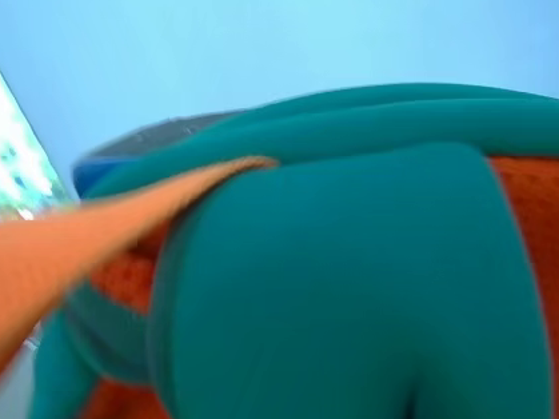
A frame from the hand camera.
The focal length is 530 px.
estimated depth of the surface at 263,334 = 5.7 cm
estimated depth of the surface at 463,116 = 6.7 cm
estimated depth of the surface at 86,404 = 9.5 cm
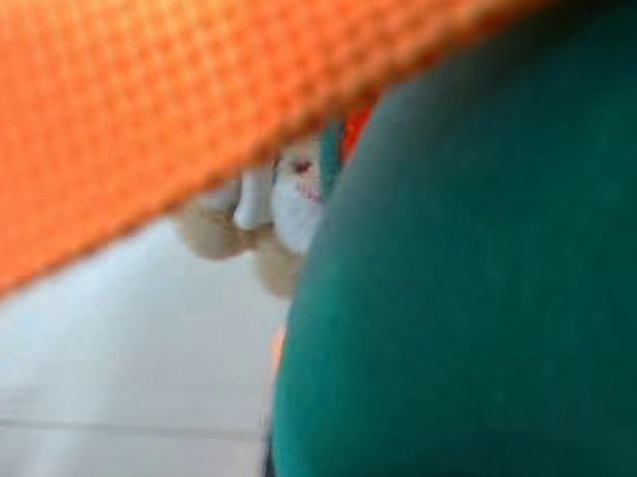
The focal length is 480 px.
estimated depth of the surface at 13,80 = 4.9 cm
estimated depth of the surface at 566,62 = 4.8 cm
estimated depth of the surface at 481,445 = 5.9 cm
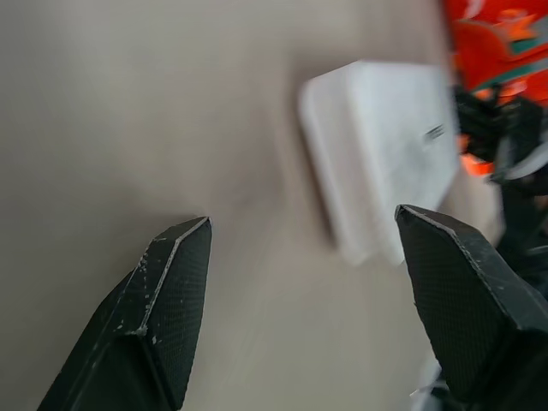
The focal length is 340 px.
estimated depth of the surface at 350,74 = 13.5 cm
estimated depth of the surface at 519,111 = 25.6 cm
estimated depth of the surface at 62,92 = 7.6 cm
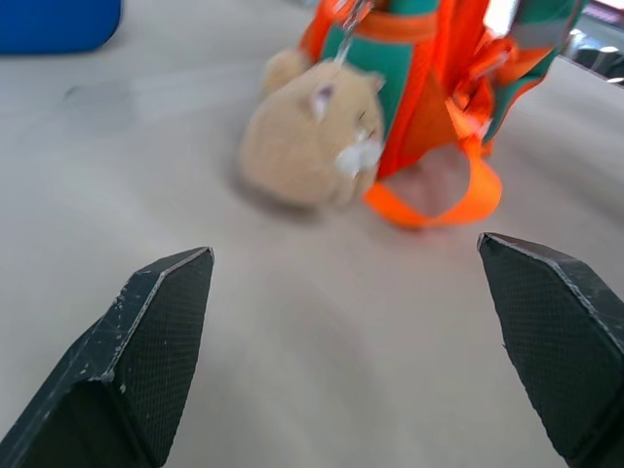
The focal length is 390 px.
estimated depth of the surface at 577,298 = 6.5 cm
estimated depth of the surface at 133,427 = 6.1 cm
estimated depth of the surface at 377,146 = 20.7 cm
